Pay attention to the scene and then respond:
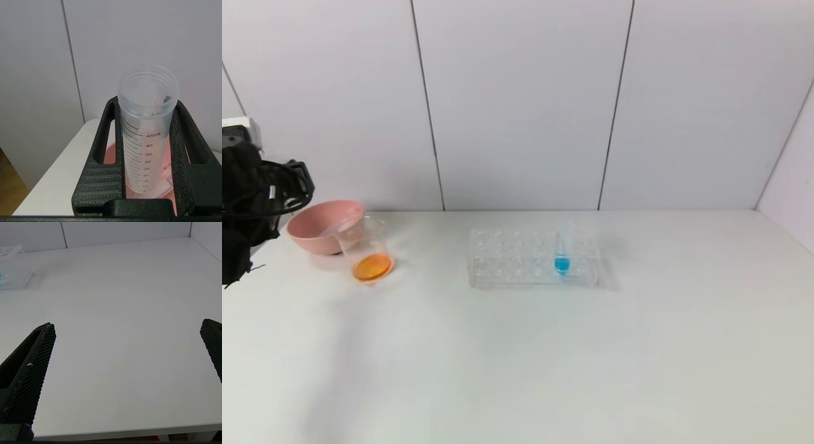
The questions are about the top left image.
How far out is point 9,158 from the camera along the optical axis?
82.3 centimetres

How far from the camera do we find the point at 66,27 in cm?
32.0

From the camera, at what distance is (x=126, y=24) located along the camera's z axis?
0.276m

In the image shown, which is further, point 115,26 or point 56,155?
point 56,155

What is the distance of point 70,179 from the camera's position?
1.100 feet

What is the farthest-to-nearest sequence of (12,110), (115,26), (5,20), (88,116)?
(12,110)
(88,116)
(5,20)
(115,26)

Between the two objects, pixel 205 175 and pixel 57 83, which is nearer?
pixel 205 175

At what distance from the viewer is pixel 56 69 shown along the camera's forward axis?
39.0cm

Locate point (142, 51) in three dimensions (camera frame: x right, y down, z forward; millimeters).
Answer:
(47, -88, 291)

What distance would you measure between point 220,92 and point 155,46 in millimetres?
116

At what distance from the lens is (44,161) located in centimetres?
70.3

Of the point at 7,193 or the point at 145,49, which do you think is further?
the point at 7,193

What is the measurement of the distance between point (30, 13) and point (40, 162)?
0.533 m

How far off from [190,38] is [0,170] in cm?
137.5

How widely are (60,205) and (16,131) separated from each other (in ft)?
1.302

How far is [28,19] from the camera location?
34.0 cm

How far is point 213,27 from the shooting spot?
230mm

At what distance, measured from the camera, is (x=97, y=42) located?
1.032 ft

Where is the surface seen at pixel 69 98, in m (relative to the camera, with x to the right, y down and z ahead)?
(-0.086, -0.027, 0.429)

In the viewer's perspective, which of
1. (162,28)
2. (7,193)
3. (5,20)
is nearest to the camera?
(162,28)

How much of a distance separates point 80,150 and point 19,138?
36.4cm

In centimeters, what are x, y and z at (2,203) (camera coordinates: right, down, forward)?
(-58.1, 49.8, 112.2)

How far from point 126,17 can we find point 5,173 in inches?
51.14
